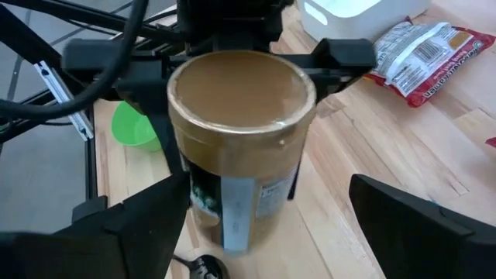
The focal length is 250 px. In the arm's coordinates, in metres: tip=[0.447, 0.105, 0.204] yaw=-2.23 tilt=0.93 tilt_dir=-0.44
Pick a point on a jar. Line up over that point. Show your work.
Jar: at (241, 147)
Where the gripper would land: (272, 183)
Gap right in the picture: about -0.005 m
Gap up in the picture: about 0.003 m
Picture right, in the arm's axes = (cos(yaw), sin(yaw)) = (cos(-2.23), sin(-2.23)) = (-0.612, -0.790)
Picture up, in the arm's axes = (-sin(yaw), cos(yaw)) = (0.790, -0.612)
Move = gap right * picture right + gap up * picture up = -0.005 * (-0.612, -0.790) + 0.003 * (0.790, -0.612) = (0.005, 0.002) m
Target = tip + move = (0.447, 0.105) + (0.005, 0.002) = (0.452, 0.107) m
Length of the move = sqrt(0.005^2 + 0.002^2) = 0.005 m
Lined up before moving (within 0.02 m)? 0.005 < 0.02, so yes
